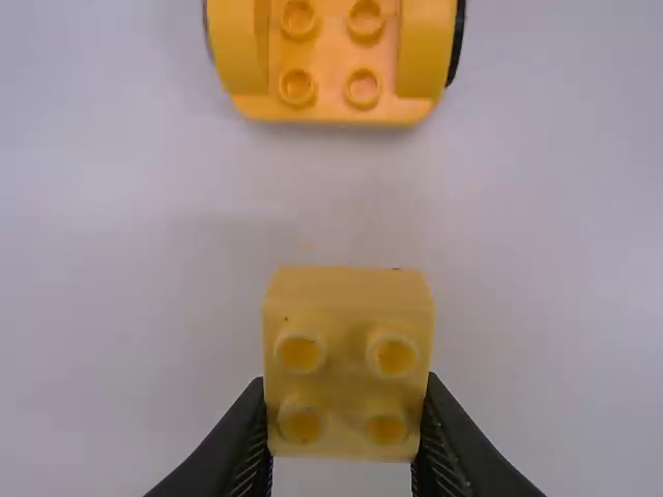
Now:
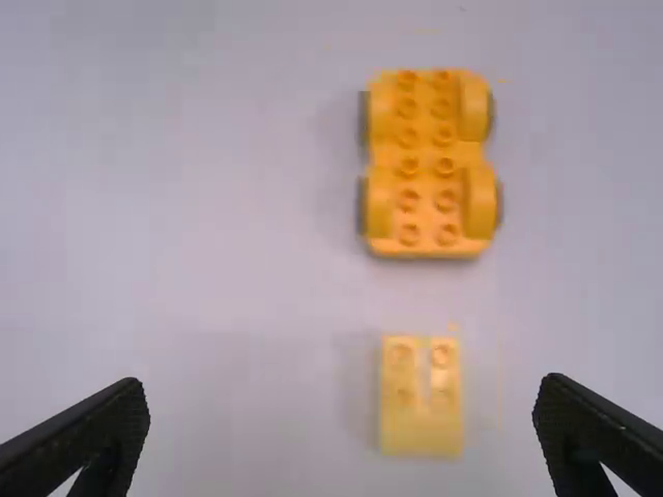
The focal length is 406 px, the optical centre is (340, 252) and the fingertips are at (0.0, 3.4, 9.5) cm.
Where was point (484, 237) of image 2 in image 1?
[425, 96]
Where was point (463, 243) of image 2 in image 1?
[390, 105]
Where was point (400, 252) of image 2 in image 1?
[282, 119]
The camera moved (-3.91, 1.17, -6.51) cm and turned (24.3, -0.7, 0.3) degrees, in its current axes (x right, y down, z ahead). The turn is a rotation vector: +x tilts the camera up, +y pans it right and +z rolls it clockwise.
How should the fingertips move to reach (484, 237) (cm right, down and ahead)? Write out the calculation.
Same point in image 1: (425, 96)
Lens distortion: small
With the camera's turn undone = (425, 96) rotated by (-24.3, 0.7, -0.3) degrees = (424, 275)
Shift in x = 424 − 484 = -60 px
Pixels from centre = 424 − 340 = 84 px
Depth = (focal length × move right − pixels from centre × move ahead) ÷ shift = (406 × (-3.91) − 84 × (-6.51)) ÷ (-60) = (-1587.46 − (-546.84)) ÷ (-60) = -1040.62 ÷ (-60) = 17.3 cm
Right of the camera = (x − centre x) × depth ÷ focal length = (484 − 340) × 17.3 ÷ 406 = 6.1 cm
Down from the camera = (y − centre y) × depth ÷ focal length = (237 − 252) × 17.3 ÷ 406 = -0.6 cm
From the fingertips = (right, down, depth) − fingertips = (6.1, -0.6, 17.3) − (0.0, 3.4, 9.5) = (6.1, -4.0, 7.8) cm
Between the fingers? no
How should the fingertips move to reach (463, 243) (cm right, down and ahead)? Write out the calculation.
Same point in image 1: (390, 105)
Lens distortion: small
With the camera's turn undone = (390, 105) rotated by (-24.3, 0.7, -0.3) degrees = (392, 283)
Shift in x = 392 − 463 = -71 px
Pixels from centre = 392 − 340 = 52 px
Depth = (focal length × move right − pixels from centre × move ahead) ÷ shift = (406 × (-3.91) − 52 × (-6.51)) ÷ (-71) = (-1587.46 − (-338.52)) ÷ (-71) = -1248.94 ÷ (-71) = 17.6 cm
Right of the camera = (x − centre x) × depth ÷ focal length = (463 − 340) × 17.6 ÷ 406 = 5.3 cm
Down from the camera = (y − centre y) × depth ÷ focal length = (243 − 252) × 17.6 ÷ 406 = -0.4 cm
From the fingertips = (right, down, depth) − fingertips = (5.3, -0.4, 17.6) − (0.0, 3.4, 9.5) = (5.3, -3.8, 8.1) cm
Between the fingers? no
